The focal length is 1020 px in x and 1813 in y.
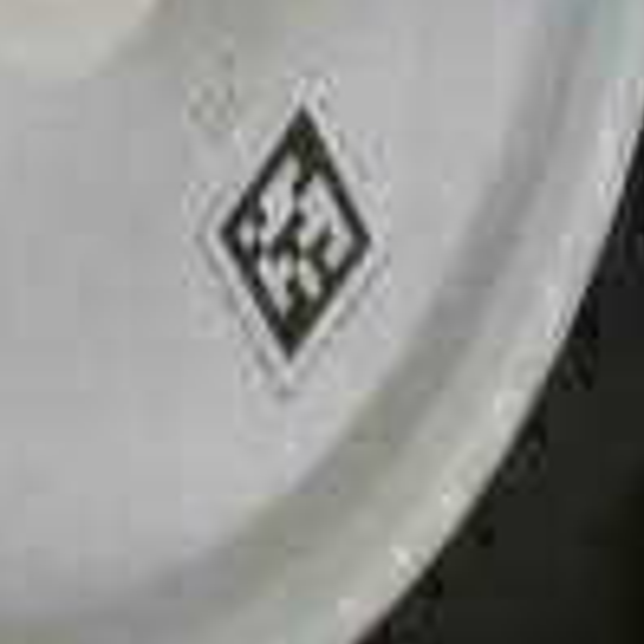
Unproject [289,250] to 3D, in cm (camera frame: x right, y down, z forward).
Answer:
(-0.6, -0.7, 18.5)

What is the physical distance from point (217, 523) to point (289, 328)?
0.026m

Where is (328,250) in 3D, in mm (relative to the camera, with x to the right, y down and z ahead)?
(1, -7, 186)

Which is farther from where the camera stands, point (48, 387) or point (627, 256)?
point (627, 256)

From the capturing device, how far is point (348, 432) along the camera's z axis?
0.196 metres

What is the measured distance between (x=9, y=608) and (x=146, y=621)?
26 millimetres

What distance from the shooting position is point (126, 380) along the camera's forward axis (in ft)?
0.606

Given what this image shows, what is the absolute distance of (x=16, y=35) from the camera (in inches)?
5.54

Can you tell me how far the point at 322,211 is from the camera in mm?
184

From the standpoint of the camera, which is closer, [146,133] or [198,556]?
[146,133]

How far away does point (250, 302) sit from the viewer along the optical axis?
186 millimetres

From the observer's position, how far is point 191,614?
0.653 feet

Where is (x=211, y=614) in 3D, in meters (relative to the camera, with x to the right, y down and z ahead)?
(-0.021, 0.032, 0.200)

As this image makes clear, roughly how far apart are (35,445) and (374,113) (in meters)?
0.070

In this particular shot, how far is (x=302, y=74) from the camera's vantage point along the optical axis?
0.583 ft

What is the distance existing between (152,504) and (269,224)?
38 mm

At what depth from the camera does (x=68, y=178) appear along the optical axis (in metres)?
0.174

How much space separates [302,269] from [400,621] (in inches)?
2.03

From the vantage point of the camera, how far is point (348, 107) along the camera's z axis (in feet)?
0.593

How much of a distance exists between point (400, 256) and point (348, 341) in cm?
1.3
